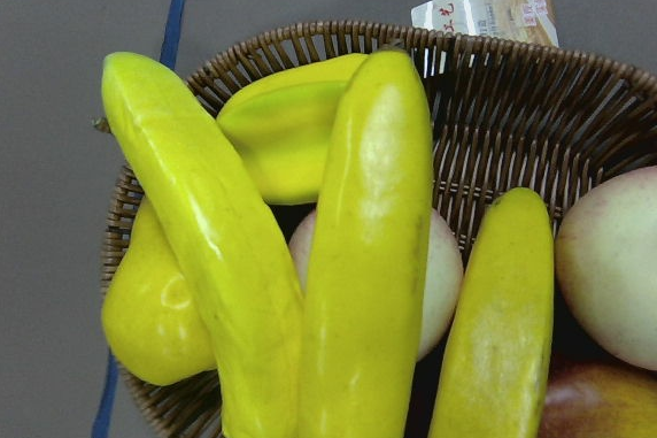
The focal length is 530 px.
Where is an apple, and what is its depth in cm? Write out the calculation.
Position in the image: (638, 263)
Edge pixels: (633, 170), (633, 365)
Apparent size = 365 - 170 = 195 px
True size ~ 7.6 cm
Distance = focal length * true size / apparent size = 530 * 7.6 / 195 = 20.7 cm
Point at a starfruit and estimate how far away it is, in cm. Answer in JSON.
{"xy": [280, 131], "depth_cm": 22.2}
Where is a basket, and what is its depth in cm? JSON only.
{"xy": [507, 97], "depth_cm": 25.4}
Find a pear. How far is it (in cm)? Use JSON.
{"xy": [149, 315], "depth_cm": 21.2}
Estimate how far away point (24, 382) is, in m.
0.31
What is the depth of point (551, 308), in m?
0.21
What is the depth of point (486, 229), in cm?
23.1
